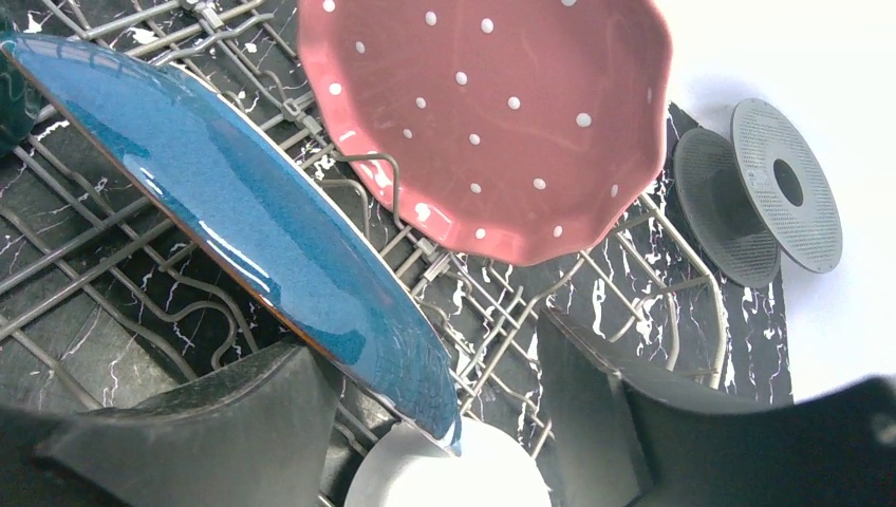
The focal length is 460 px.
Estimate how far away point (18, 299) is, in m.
0.19
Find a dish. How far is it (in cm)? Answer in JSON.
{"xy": [409, 475], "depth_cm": 20.4}
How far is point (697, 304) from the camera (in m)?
0.44
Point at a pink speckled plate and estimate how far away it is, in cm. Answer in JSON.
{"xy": [502, 90], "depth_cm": 21.4}
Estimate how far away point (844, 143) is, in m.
0.53
